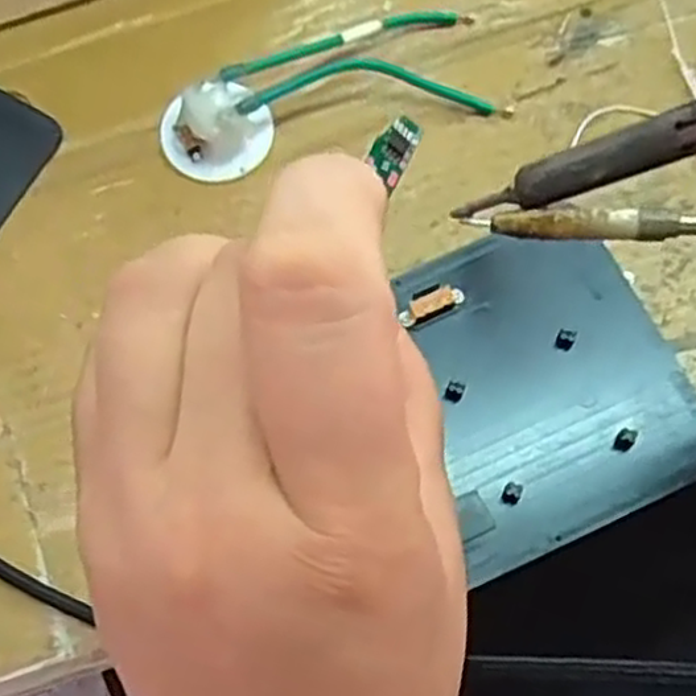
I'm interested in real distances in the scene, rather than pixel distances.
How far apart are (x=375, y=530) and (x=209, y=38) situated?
0.300 m

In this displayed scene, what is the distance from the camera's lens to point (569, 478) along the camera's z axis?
0.994 ft

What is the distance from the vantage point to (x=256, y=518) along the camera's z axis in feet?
0.404

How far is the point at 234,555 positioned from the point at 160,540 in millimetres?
12

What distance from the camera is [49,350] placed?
320 millimetres

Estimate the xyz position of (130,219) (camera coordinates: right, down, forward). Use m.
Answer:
(-0.083, -0.045, 0.345)

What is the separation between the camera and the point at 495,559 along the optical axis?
0.289m

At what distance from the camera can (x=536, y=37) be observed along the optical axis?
0.384 meters

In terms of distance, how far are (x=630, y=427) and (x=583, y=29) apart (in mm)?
168

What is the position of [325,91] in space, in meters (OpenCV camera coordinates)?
(-0.010, -0.094, 0.366)

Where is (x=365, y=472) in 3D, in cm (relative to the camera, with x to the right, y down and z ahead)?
(0.2, 1.8, 12.4)

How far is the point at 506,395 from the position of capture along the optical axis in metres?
0.315

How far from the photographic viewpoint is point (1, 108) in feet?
1.181

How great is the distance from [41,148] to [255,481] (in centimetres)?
26.9

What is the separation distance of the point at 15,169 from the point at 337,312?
272mm

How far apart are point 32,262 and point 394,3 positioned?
0.586 feet

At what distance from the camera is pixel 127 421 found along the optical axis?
138 mm

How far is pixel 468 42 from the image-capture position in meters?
0.381
